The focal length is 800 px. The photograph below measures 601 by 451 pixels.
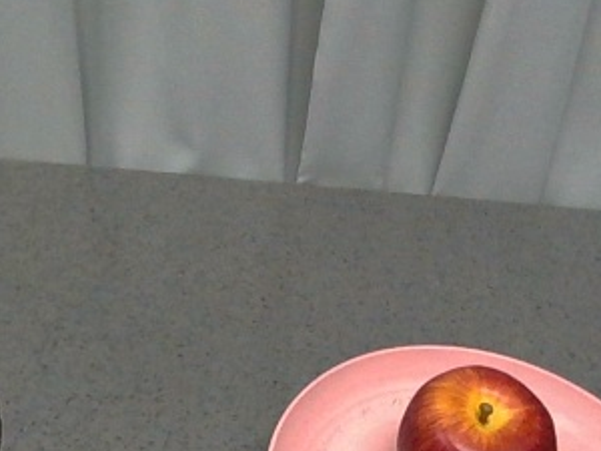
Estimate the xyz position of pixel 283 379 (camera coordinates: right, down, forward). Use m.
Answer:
(-0.011, 0.101, 0.520)

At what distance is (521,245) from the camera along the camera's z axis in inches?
27.37

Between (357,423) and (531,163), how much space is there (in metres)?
0.36

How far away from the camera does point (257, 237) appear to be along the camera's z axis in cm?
66.7

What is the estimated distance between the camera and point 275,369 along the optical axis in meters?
0.53

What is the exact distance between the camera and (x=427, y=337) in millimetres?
575

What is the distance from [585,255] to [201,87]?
36.2cm

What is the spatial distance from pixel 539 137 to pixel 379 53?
6.47 inches

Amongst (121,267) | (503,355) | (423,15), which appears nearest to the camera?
(503,355)

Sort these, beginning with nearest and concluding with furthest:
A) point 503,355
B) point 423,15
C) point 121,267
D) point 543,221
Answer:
point 503,355, point 121,267, point 423,15, point 543,221

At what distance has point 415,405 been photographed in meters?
0.42

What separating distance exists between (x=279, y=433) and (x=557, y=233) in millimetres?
385

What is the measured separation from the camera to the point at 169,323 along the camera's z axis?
560 millimetres

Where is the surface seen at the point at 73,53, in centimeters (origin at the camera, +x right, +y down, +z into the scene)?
(-20.1, -15.2, 69.9)

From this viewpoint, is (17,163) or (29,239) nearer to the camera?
(29,239)

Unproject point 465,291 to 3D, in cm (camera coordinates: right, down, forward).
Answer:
(12.7, 5.2, 62.7)

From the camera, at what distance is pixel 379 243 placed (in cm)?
67.6

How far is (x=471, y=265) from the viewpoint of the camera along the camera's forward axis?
0.66m

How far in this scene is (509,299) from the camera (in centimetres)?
62.5

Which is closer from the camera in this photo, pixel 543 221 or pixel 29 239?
pixel 29 239

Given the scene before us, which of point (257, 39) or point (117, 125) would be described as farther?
point (117, 125)

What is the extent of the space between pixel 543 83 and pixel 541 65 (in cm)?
1.7

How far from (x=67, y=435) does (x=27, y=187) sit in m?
0.31
